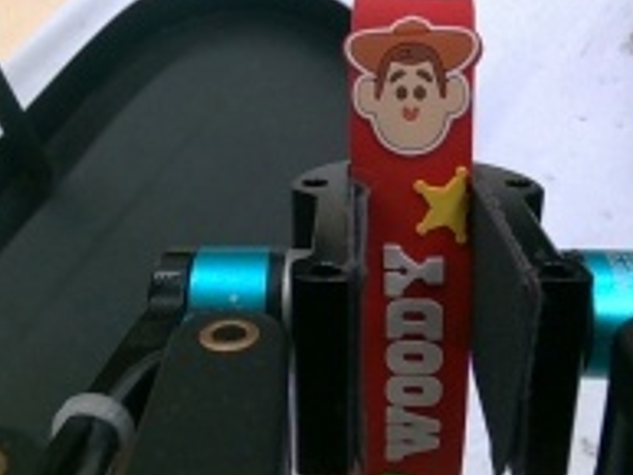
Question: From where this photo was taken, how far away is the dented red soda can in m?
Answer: no dented red soda can visible

